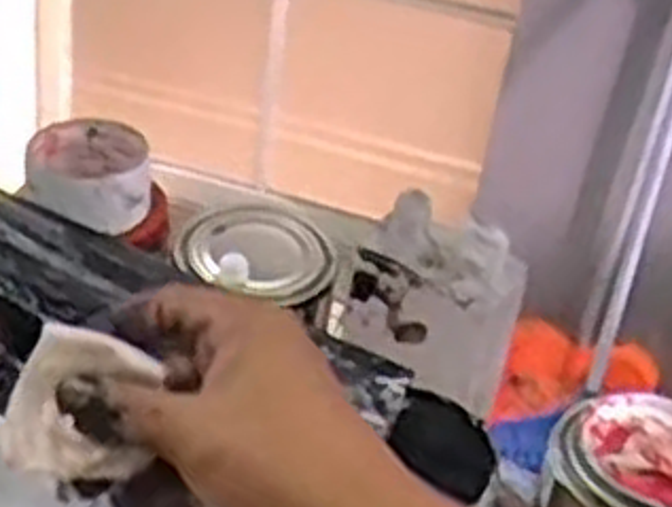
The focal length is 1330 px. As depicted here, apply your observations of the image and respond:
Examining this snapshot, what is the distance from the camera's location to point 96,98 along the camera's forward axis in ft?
8.477

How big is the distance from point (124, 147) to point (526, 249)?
147.4 cm

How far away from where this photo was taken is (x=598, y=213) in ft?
7.290

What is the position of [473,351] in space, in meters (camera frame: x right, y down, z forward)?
(0.084, 0.060, 0.817)

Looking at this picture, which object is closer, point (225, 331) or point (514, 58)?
point (225, 331)

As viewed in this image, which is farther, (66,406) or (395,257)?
(395,257)

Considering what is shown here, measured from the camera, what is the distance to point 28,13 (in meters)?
2.514

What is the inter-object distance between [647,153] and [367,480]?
1.767 metres

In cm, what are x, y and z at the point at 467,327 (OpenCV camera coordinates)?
(7.9, 4.5, 80.8)

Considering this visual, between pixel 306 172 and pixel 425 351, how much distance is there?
1.646m

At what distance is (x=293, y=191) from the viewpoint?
2468 mm

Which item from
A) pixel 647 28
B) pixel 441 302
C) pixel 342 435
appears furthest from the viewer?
pixel 647 28

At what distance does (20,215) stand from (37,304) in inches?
3.32

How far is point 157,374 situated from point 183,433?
3.9cm

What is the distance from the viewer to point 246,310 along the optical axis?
0.491 m

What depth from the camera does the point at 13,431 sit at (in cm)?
50.2

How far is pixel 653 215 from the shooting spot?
2152 mm

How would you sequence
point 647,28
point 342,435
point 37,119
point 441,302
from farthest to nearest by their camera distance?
point 37,119, point 647,28, point 441,302, point 342,435

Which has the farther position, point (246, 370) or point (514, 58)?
point (514, 58)

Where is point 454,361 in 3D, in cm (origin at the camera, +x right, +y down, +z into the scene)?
(7.3, 6.7, 83.0)

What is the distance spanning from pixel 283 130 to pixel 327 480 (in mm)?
2029

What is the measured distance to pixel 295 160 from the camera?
8.079 ft

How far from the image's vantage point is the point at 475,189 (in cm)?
233.3
